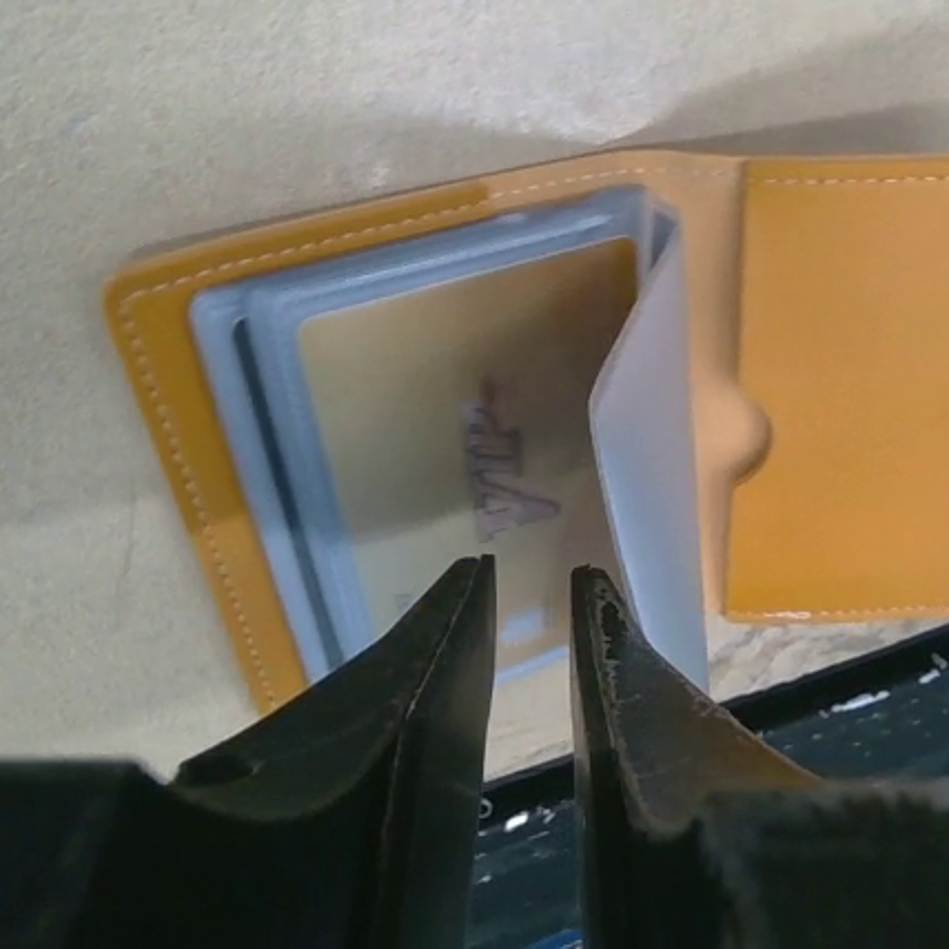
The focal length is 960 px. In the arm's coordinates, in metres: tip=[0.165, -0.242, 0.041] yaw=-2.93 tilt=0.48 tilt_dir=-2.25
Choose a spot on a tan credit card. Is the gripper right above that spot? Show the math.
Tan credit card: at (453, 366)
Going straight down, the gripper lands at: (471, 473)
Offset right in the image ≈ -0.002 m
Offset up in the image ≈ 0.023 m
Image right, in the arm's axes = (cos(yaw), sin(yaw)) = (cos(-2.93), sin(-2.93)) = (-0.978, -0.210)
Image up, in the arm's axes = (-sin(yaw), cos(yaw)) = (0.210, -0.978)
Move = offset right · image right + offset up · image up = -0.002 · (-0.978, -0.210) + 0.023 · (0.210, -0.978) = (0.007, -0.022) m
Target = tip + move = (0.165, -0.242) + (0.007, -0.022) = (0.172, -0.264) m
Distance to move = √(0.007² + (-0.022)²) = 0.023 m
Lined up (within 0.02 m)? 0.023 ≥ 0.02, so no
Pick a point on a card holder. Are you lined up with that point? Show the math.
Card holder: at (859, 289)
Going straight down, the gripper lands at: (471, 473)
Offset right in the image ≈ 0.061 m
Offset up in the image ≈ 0.037 m
Image right, in the arm's axes = (cos(yaw), sin(yaw)) = (cos(-2.93), sin(-2.93)) = (-0.978, -0.210)
Image up, in the arm's axes = (-sin(yaw), cos(yaw)) = (0.210, -0.978)
Move = offset right · image right + offset up · image up = 0.061 · (-0.978, -0.210) + 0.037 · (0.210, -0.978) = (-0.052, -0.049) m
Target = tip + move = (0.165, -0.242) + (-0.052, -0.049) = (0.113, -0.291) m
Distance to move = √((-0.052)² + (-0.049)²) = 0.071 m
Lined up (within 0.02 m)? 0.071 ≥ 0.02, so no
